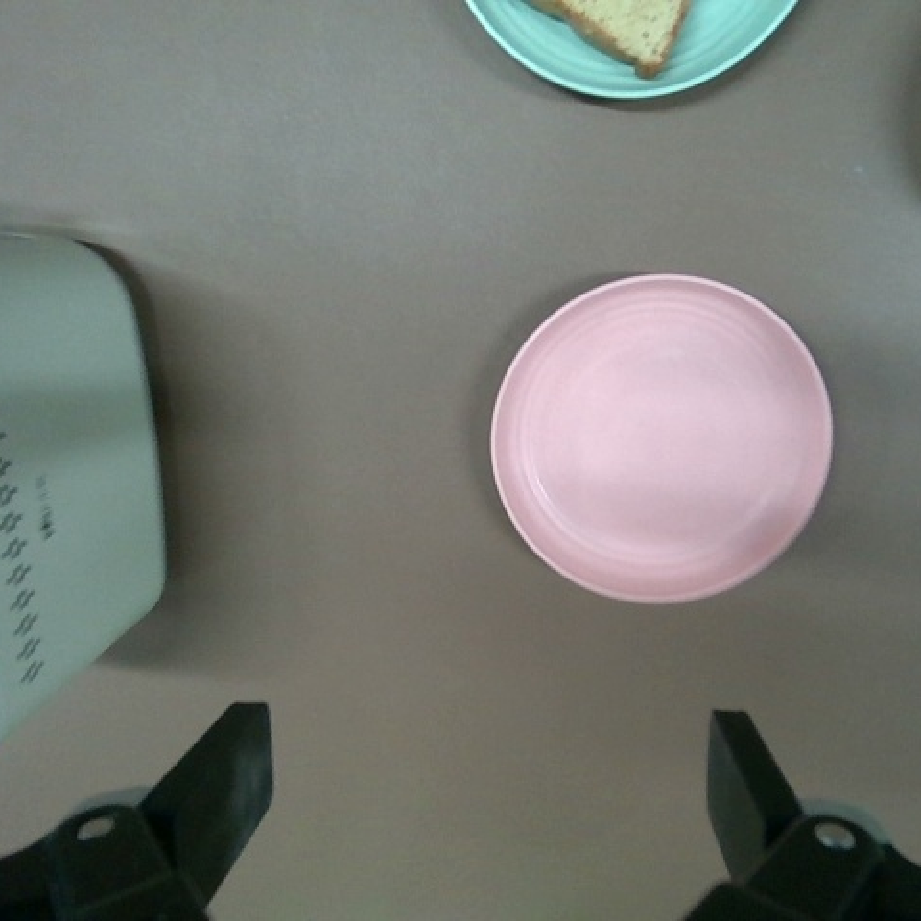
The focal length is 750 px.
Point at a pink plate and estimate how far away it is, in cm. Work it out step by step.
Location: (661, 438)
Edges: (492, 439), (831, 439)
Apparent span = 831 - 492 = 339 px
Real span ≈ 20.3 cm
Distance = focal length * real span / apparent span = 750 * 20.3 / 339 = 44.9 cm
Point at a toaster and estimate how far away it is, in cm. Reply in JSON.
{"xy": [35, 482], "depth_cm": 35.5}
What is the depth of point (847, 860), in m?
0.100
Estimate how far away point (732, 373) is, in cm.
44.4
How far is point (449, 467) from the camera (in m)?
0.473
